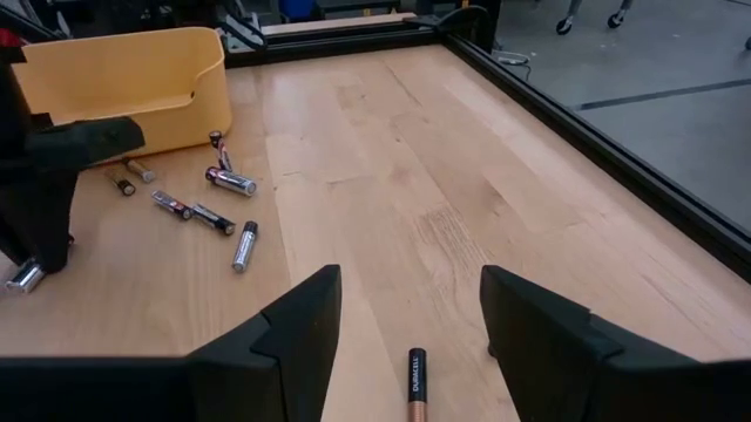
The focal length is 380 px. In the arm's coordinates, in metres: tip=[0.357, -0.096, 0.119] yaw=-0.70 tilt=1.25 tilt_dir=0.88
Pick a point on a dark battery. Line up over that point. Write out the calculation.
Dark battery: at (415, 381)
Spot straight below the gripper: below the image
Gap right in the image ≈ 0.007 m
Gap up in the image ≈ 0.029 m
Image right, in the arm's axes = (cos(yaw), sin(yaw)) = (cos(-0.70), sin(-0.70)) = (0.765, -0.644)
Image up, in the arm's axes = (-sin(yaw), cos(yaw)) = (0.644, 0.765)
Move = gap right * image right + gap up * image up = 0.007 * (0.765, -0.644) + 0.029 * (0.644, 0.765) = (0.024, 0.018) m
Target = tip + move = (0.357, -0.096) + (0.024, 0.018) = (0.381, -0.078) m
Length of the move = sqrt(0.024^2 + 0.018^2) = 0.030 m
Lined up before the move (within 0.02 m)? 0.030 >= 0.02, so no
